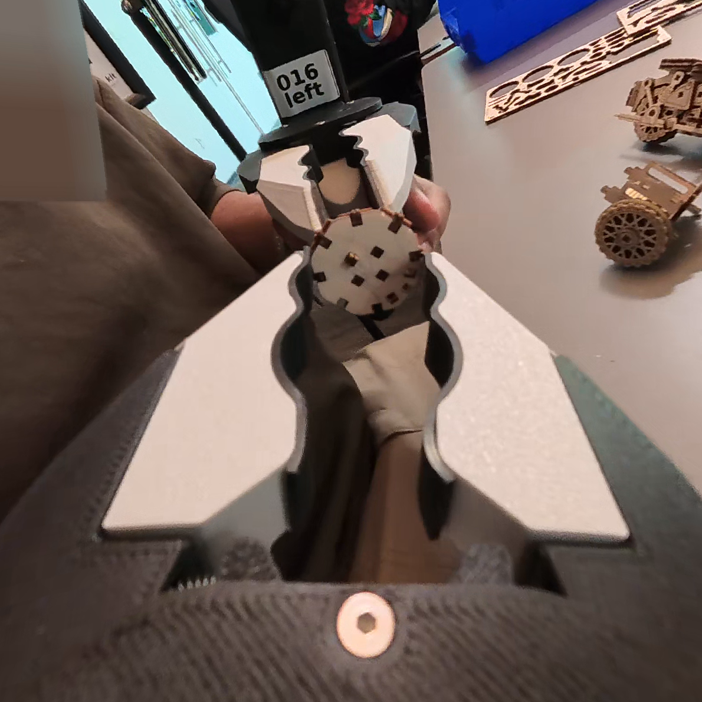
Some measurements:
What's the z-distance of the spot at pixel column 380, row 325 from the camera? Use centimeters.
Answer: 126.7 centimeters, roughly.
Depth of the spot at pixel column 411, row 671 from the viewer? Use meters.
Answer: That's 0.050 meters.
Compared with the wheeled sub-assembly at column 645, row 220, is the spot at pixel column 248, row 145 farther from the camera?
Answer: Yep
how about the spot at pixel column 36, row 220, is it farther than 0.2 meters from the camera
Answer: Yep
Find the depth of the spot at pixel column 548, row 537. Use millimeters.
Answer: About 65 millimeters.
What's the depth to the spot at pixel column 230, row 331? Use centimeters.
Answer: Around 9.9 centimeters.
